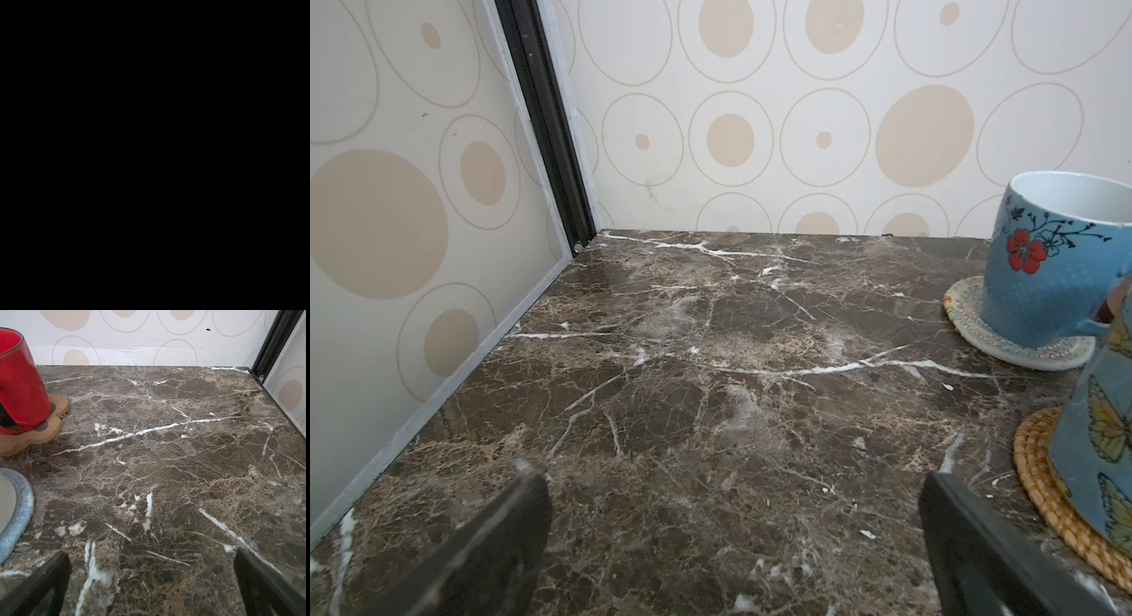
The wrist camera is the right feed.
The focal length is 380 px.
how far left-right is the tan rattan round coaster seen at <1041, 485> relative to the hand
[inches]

right: 6.6 in

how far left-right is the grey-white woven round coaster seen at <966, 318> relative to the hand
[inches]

right: 7.6 in

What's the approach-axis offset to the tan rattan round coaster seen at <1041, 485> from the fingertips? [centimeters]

7.3 cm

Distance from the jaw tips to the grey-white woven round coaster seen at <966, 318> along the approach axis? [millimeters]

203 mm

